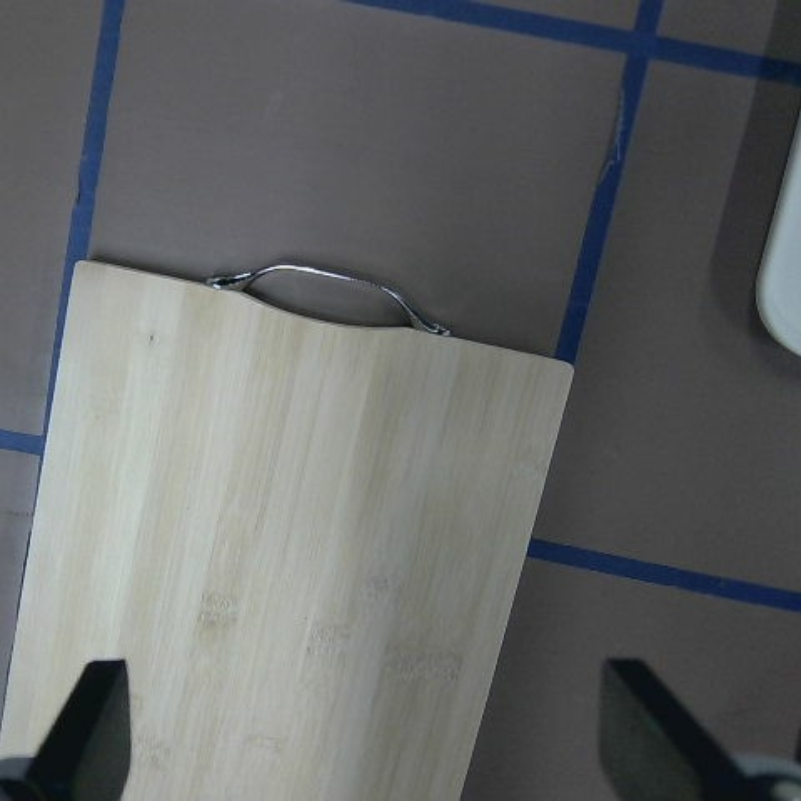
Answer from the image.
(1) How far is the wooden cutting board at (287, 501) in front of your fingers, counting only the direction they point?
[A] 205.5 cm [B] 21.7 cm [C] 97.1 cm [D] 45.9 cm
Solution: [B]
(2) In the photo, does the wooden cutting board appear to the left of the hand?
[A] Yes [B] No
Solution: [A]
